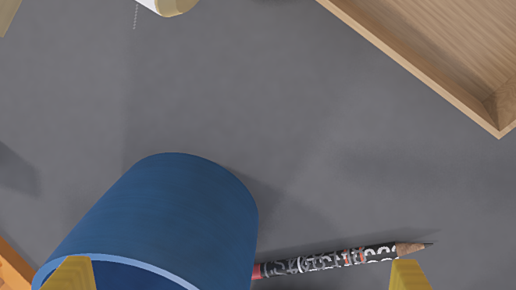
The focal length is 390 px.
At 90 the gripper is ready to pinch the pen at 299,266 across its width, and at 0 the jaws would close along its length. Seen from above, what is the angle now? about 23°
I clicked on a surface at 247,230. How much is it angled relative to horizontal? about 86°
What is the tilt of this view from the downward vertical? about 35°
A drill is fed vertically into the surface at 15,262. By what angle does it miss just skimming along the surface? about 1°
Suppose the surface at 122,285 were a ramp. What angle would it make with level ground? about 87°
